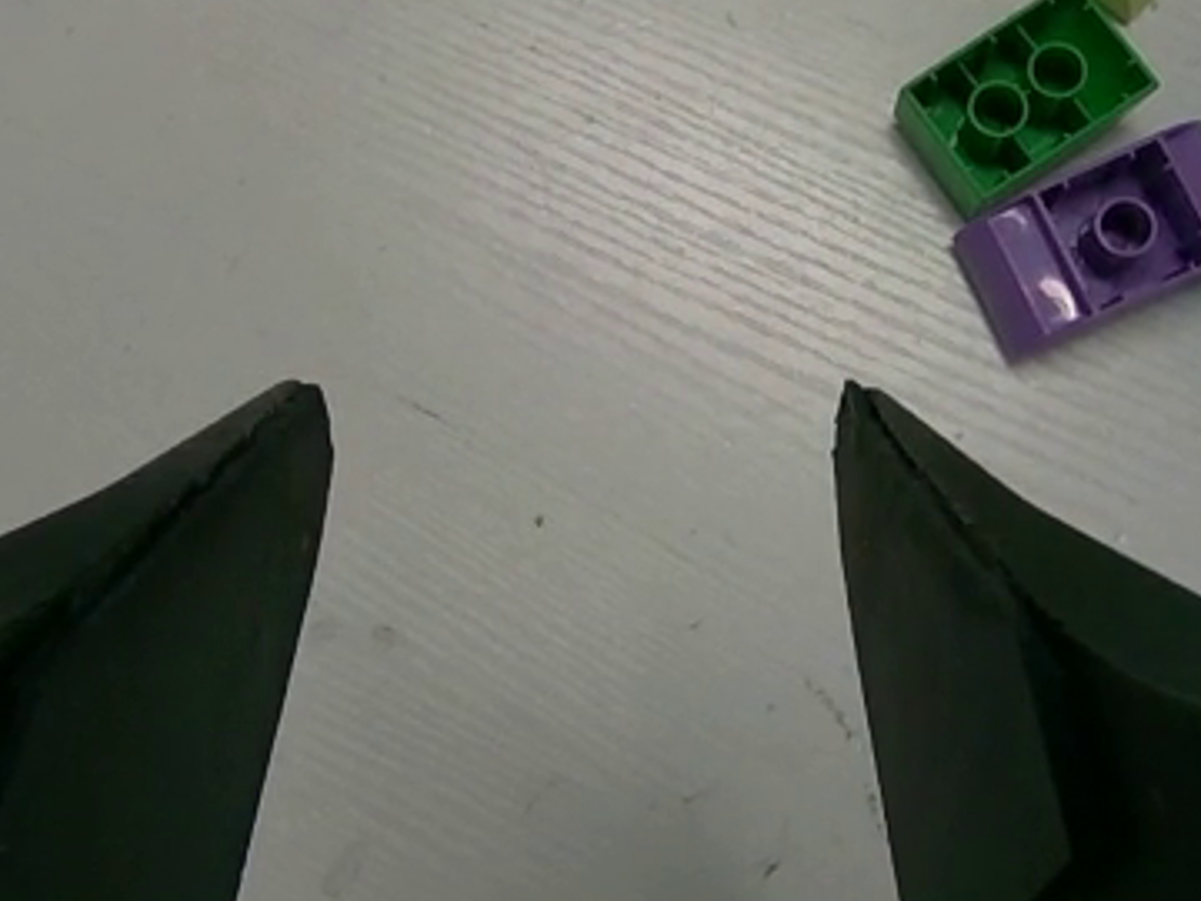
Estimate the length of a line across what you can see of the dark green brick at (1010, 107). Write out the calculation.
Actual size ≈ 5.1 cm
Opposite edges: (925, 162), (1119, 37)
Size in the image = √((1119 - 925)² + (162 - 37)²) = 231 px
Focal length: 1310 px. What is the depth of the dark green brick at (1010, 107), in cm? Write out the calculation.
Depth = focal length · actual size / size in the image = 1310 · 5.1 / 231 = 28.9 cm
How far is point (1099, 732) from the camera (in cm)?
6.8
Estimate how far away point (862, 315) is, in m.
0.306
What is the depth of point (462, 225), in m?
0.320
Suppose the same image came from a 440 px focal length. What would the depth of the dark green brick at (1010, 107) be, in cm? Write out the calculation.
Depth = focal length · actual size / size in the image = 440 · 5.1 / 231 = 9.7 cm
